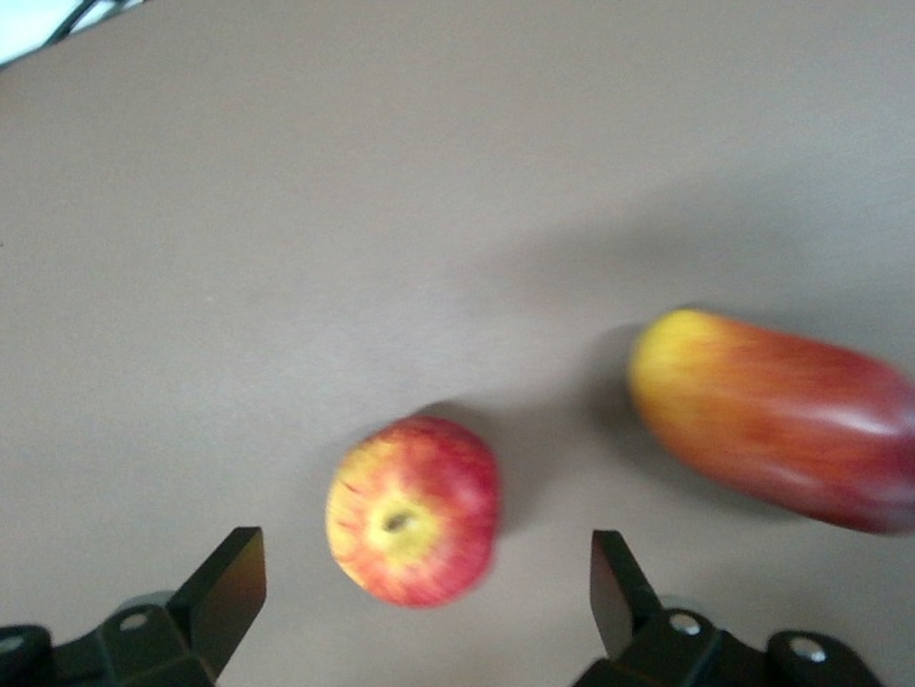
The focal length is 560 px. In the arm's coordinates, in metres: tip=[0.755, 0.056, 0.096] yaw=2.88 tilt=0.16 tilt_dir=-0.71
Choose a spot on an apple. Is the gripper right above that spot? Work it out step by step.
Apple: at (415, 493)
Going straight down, the gripper lands at: (447, 520)
Error right in the picture ≈ -0.012 m
Error up in the picture ≈ 0.010 m
Picture right, in the arm's axes = (cos(yaw), sin(yaw)) = (cos(2.88), sin(2.88)) = (-0.966, 0.259)
Picture up, in the arm's axes = (-sin(yaw), cos(yaw)) = (-0.259, -0.966)
Move = error right × picture right + error up × picture up = -0.012 × (-0.966, 0.259) + 0.010 × (-0.259, -0.966) = (0.009, -0.013) m
New position = tip + move = (0.755, 0.056) + (0.009, -0.013) = (0.764, 0.043) m
Distance to move = √(0.009² + (-0.013)²) = 0.016 m
Lined up (within 0.02 m)? 0.016 < 0.02, so yes
